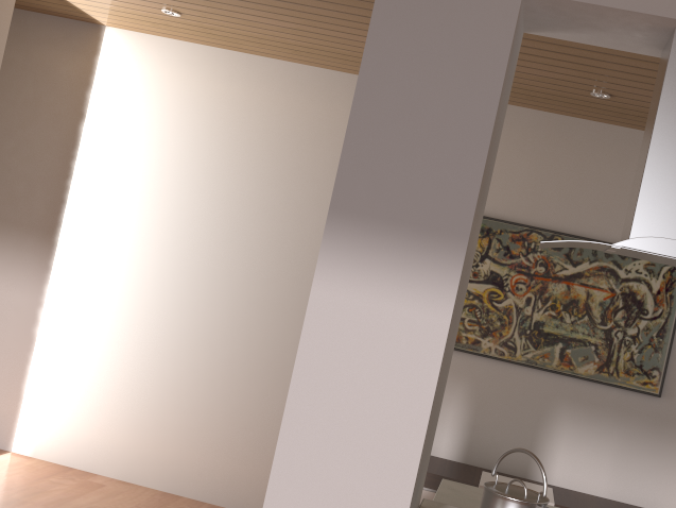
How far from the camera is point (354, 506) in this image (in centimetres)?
258

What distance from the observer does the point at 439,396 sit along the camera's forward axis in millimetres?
2783

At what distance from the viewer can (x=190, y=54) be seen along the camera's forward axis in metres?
5.87

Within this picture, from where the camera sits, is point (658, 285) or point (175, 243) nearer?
point (658, 285)

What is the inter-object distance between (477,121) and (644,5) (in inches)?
21.4

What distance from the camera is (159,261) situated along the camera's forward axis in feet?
19.2

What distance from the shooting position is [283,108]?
18.8 feet

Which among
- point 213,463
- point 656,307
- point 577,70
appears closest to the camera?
point 577,70

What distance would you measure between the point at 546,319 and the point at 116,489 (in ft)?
8.88

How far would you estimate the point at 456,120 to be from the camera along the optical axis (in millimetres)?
2577

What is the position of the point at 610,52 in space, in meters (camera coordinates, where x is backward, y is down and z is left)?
(-3.90, -0.85, -1.15)

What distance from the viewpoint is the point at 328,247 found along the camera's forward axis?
2633mm

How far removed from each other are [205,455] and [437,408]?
3213 millimetres

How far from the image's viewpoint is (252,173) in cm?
575

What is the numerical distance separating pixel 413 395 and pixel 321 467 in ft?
1.07

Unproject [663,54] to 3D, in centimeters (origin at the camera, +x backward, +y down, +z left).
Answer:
(-271, -58, -95)

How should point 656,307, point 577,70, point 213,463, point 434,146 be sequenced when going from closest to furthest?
point 434,146 → point 577,70 → point 656,307 → point 213,463

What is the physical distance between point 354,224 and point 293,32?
257cm

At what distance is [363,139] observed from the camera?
2626 mm

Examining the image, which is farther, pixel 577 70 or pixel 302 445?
pixel 577 70

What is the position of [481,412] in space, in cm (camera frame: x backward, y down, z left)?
(-541, 92, -83)

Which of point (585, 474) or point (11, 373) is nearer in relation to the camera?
point (585, 474)

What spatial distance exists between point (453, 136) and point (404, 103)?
17 centimetres
